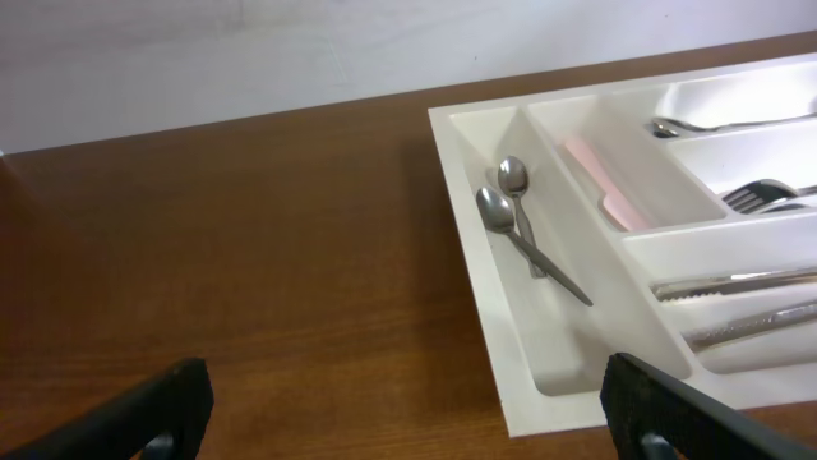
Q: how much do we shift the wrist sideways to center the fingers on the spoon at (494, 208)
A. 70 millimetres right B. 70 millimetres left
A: A. 70 millimetres right
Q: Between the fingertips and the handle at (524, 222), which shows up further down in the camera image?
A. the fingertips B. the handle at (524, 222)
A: A. the fingertips
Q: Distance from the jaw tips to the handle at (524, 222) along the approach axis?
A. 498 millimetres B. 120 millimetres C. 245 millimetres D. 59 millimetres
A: C. 245 millimetres
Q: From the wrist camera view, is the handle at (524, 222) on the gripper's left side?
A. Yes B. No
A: B. No
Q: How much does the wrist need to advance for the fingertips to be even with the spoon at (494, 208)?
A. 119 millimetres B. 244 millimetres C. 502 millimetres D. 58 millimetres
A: B. 244 millimetres
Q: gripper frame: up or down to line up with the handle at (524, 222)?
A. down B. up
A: A. down
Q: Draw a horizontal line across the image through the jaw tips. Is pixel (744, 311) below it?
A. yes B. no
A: B. no
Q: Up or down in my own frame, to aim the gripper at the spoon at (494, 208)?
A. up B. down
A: B. down
